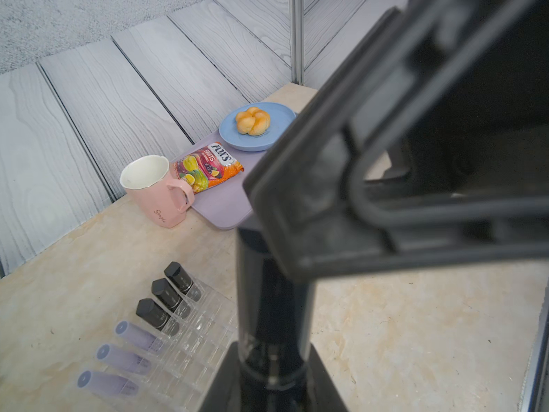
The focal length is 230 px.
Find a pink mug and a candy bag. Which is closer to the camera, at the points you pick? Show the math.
Pink mug: pixel (162, 195), depth ~ 39.3 cm
Candy bag: pixel (206, 167), depth ~ 48.4 cm
Depths: 39.3 < 48.4
Answer: pink mug
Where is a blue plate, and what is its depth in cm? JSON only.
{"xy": [253, 144], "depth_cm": 54.5}
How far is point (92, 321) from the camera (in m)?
0.346
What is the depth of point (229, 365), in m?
0.076
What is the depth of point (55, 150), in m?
0.426
